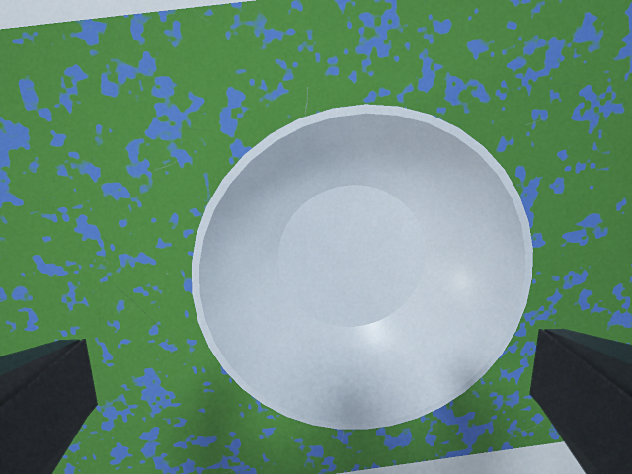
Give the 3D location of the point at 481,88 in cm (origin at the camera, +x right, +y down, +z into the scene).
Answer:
(7.6, -6.8, 16.4)

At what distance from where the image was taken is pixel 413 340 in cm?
17.7

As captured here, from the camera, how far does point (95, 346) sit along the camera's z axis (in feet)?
0.61

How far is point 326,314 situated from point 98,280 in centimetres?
11.4

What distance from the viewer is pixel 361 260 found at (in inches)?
6.96

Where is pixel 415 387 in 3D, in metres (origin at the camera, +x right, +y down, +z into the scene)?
(0.046, 0.070, 0.166)

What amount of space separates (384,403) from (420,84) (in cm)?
14.7

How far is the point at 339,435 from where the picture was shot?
206mm

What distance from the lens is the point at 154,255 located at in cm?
17.5

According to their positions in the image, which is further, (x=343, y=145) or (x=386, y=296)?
(x=386, y=296)

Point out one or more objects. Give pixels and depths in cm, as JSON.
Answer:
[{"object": "bowl", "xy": [361, 267], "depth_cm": 17.8}]

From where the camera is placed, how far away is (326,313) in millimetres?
183

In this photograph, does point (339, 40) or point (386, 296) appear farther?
point (386, 296)

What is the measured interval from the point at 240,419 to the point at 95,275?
0.11 m

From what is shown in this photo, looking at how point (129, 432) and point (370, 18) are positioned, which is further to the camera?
point (129, 432)

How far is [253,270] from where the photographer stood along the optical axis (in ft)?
0.54

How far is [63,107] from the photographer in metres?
0.16

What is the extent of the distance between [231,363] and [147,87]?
125 mm
